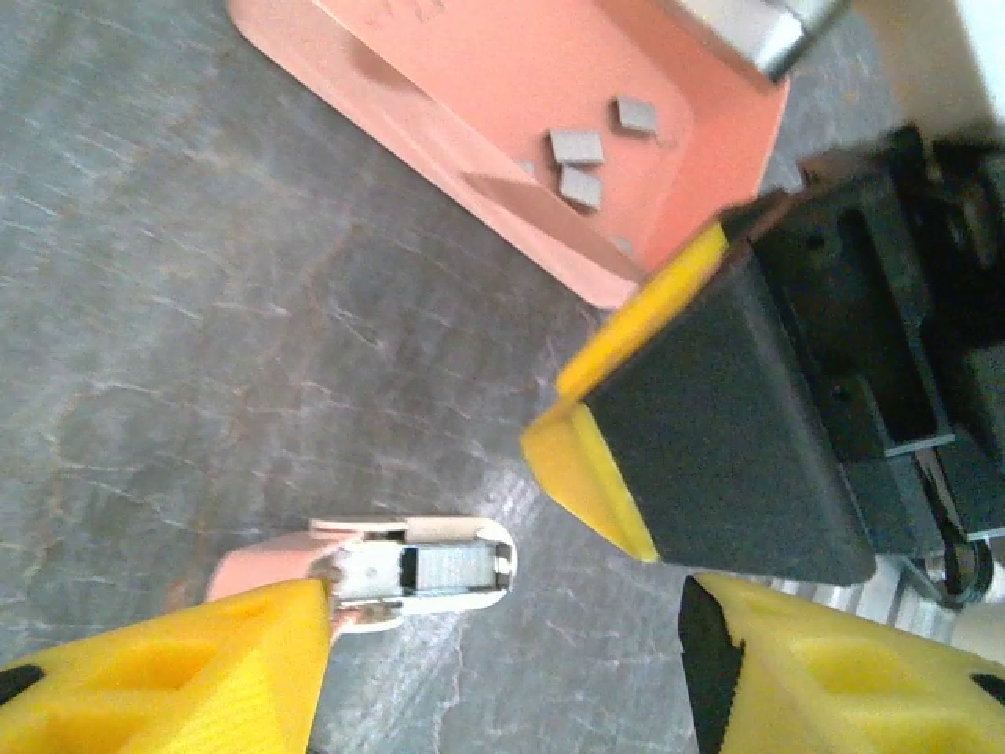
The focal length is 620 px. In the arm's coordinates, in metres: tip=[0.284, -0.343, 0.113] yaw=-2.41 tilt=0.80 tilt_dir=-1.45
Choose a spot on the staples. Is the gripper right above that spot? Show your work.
Staples: at (578, 146)
Going straight down, the gripper lands at: (361, 562)
Gap right in the picture ≈ 0.083 m
Gap up in the picture ≈ 0.143 m
Picture right, in the arm's axes = (cos(yaw), sin(yaw)) = (cos(-2.41), sin(-2.41)) = (-0.744, -0.668)
Picture up, in the arm's axes = (-sin(yaw), cos(yaw)) = (0.668, -0.744)
Move = gap right · picture right + gap up · picture up = 0.083 · (-0.744, -0.668) + 0.143 · (0.668, -0.744) = (0.034, -0.162) m
New position = tip + move = (0.284, -0.343) + (0.034, -0.162) = (0.318, -0.505) m
Distance to move = √(0.034² + (-0.162)²) = 0.166 m
Lined up (within 0.02 m)? 0.166 ≥ 0.02, so no
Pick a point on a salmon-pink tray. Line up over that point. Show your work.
Salmon-pink tray: at (456, 79)
Going straight down, the gripper lands at: (361, 562)
Gap right in the picture ≈ 0.035 m
Gap up in the picture ≈ 0.159 m
Picture right, in the arm's axes = (cos(yaw), sin(yaw)) = (cos(-2.41), sin(-2.41)) = (-0.744, -0.668)
Picture up, in the arm's axes = (-sin(yaw), cos(yaw)) = (0.668, -0.744)
Move = gap right · picture right + gap up · picture up = 0.035 · (-0.744, -0.668) + 0.159 · (0.668, -0.744) = (0.080, -0.142) m
New position = tip + move = (0.284, -0.343) + (0.080, -0.142) = (0.364, -0.485) m
Distance to move = √(0.080² + (-0.142)²) = 0.163 m
Lined up before moving (within 0.02 m)? 0.163 ≥ 0.02, so no
